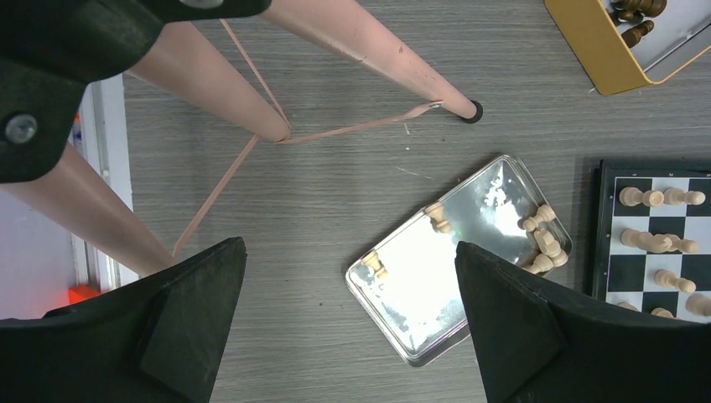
Q1. For the board @ 623,269, the stationary target, which direction must the shiny tray @ 411,301 be moved horizontally in the image?
a. left
b. right
A1. b

Q2. To open up space between the gripper and the toppled pawn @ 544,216, which way should the gripper move sideways?
a. left
b. right
A2. a

Q3. Would moving the gripper ahead by 130 millimeters leave its fingertips short of the shiny tray @ 411,301?
a. Yes
b. No
A3. b

Q4. To place the dozen pale beige wooden chessmen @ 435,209 at the toppled pawn, which direction across the image would it travel, left or right?
a. right
b. left
A4. a

Q5. in the photo, does the toppled pawn have to go down or up to get to the shiny tray @ 411,301?
a. down
b. up
A5. a

Q6. Would the fingertips go beyond being level with the toppled pawn if the gripper moved 50 millimeters the way it points?
a. Yes
b. No
A6. b

Q7. gripper goes 200 millimeters forward, fingertips past the dozen pale beige wooden chessmen?
a. No
b. Yes
A7. b

